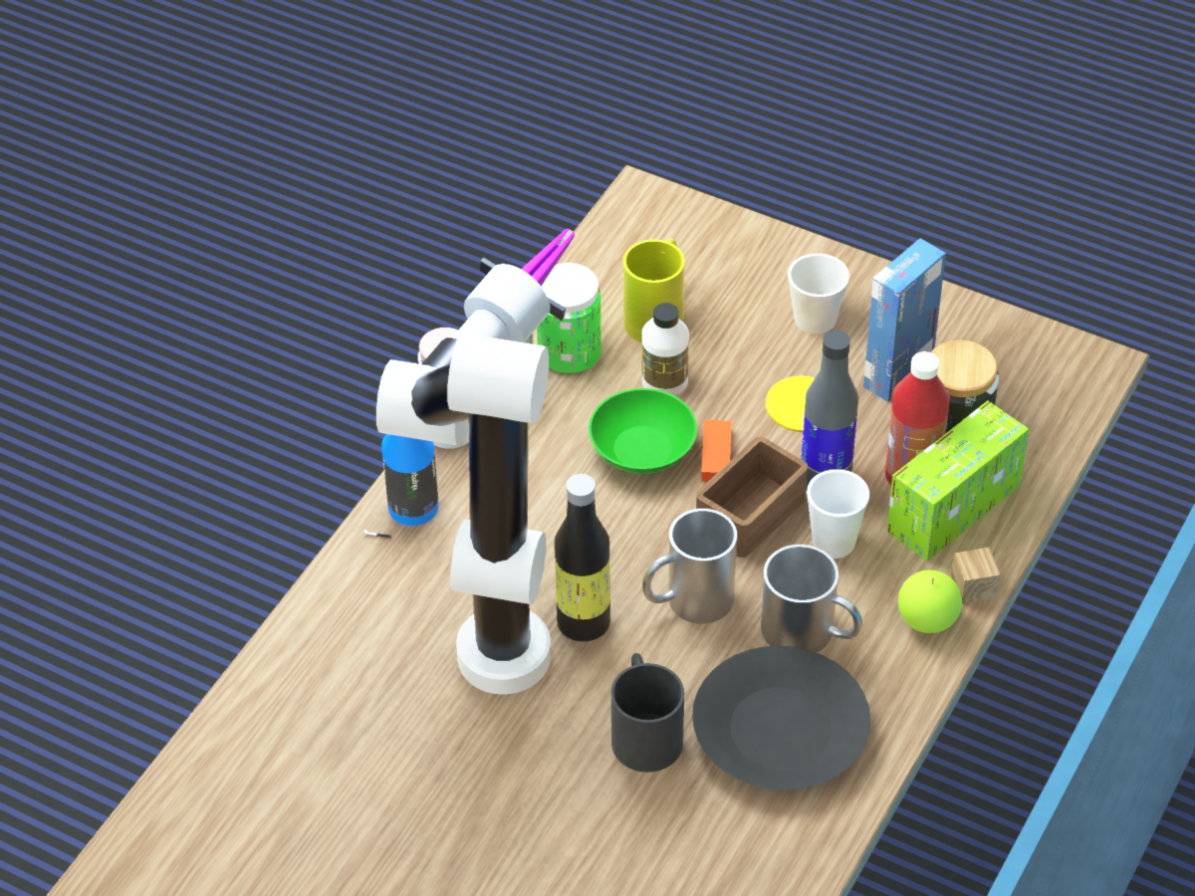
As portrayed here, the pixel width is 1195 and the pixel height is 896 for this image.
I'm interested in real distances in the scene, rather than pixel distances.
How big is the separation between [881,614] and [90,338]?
1.767 meters

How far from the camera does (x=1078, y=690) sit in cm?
388.4

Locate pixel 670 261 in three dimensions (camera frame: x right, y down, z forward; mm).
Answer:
(89, -226, 3317)

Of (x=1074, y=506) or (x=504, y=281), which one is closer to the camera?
(x=504, y=281)

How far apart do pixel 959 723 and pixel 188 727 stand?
130.4cm

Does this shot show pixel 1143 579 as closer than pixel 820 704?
No

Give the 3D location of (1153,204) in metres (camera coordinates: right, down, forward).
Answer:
(0.925, -0.405, 4.548)

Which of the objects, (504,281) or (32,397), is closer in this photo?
(504,281)

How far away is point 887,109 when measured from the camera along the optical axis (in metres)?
4.714

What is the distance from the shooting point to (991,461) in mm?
3077

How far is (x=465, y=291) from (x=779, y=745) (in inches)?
65.12

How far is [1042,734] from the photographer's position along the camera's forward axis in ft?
12.579

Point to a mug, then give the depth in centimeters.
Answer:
[803, 599], 306.3 centimeters

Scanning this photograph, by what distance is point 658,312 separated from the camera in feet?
10.519

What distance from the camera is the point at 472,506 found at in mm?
2823

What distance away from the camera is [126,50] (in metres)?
4.837

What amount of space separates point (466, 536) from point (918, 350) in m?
0.684

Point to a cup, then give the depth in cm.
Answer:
[817,291], 336.1 cm

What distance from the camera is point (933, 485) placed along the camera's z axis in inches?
120.00
